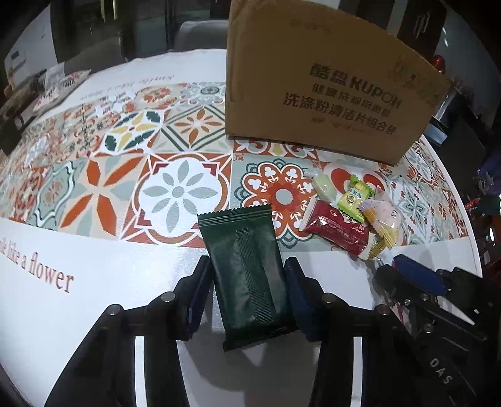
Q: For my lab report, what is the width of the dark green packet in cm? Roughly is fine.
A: Somewhere near 4cm.
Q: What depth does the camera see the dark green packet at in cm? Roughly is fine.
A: About 12cm.
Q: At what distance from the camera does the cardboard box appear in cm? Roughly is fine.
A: It's 12cm away.
